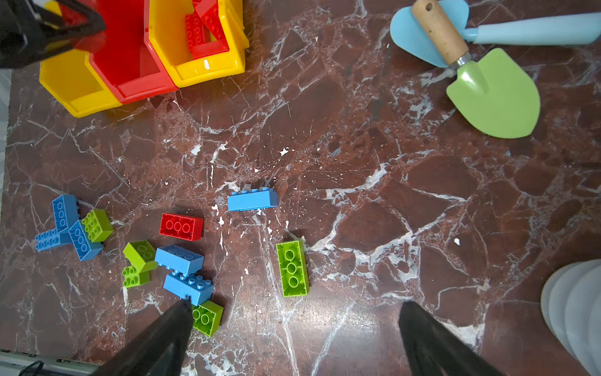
- Suppose two copies of the green trowel slid sideways at the same speed in opposite directions. Which way, right or left, is the one that exits the photo first going?
[a] right
[b] left
- a
- Trimming a strip off just one side edge, which side, left or right, would you crop to cut out the studded blue brick at [174, 257] but keep the green trowel?
[a] left
[b] right
- a
- Which is nearer the right edge of the frame, the studded blue brick at [174, 257] or the green brick at [291, 253]?
[a] the studded blue brick
[b] the green brick
- b
